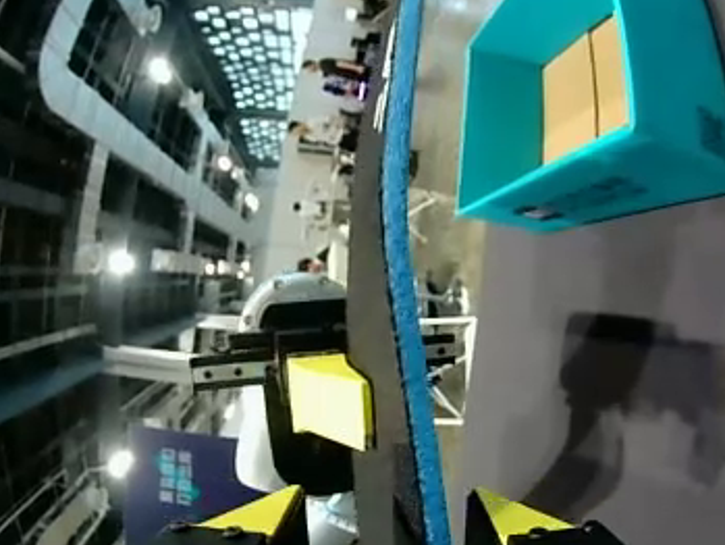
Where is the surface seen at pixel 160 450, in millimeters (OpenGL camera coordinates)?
(-869, -722, -1604)

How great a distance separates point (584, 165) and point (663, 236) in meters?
0.132

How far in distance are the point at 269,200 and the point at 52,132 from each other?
12.945 feet

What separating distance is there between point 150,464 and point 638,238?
187.5 cm

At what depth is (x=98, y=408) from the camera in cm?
601.6

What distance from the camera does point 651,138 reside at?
25.2cm

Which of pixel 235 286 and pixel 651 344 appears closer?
pixel 651 344

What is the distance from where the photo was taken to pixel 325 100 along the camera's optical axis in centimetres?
695.4

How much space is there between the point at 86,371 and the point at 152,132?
4058mm

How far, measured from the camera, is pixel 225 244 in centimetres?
764.2

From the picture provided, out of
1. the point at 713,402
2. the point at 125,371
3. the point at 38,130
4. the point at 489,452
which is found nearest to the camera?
the point at 713,402

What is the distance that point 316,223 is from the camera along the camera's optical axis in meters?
7.147

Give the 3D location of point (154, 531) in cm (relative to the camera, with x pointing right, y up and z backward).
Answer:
(-89.9, -104.3, -144.8)

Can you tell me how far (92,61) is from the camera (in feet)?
16.239

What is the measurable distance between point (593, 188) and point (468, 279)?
2583 millimetres

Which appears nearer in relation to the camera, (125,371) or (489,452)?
(489,452)

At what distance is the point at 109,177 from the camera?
19.943 ft

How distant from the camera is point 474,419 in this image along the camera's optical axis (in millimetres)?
778

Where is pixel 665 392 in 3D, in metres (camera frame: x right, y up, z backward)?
(0.290, -0.106, -0.334)

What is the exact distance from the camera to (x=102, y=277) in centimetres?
615.4

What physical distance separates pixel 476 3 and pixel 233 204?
563.0 cm

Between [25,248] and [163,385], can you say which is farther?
[163,385]

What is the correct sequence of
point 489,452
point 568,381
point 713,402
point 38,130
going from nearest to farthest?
point 713,402 < point 568,381 < point 489,452 < point 38,130
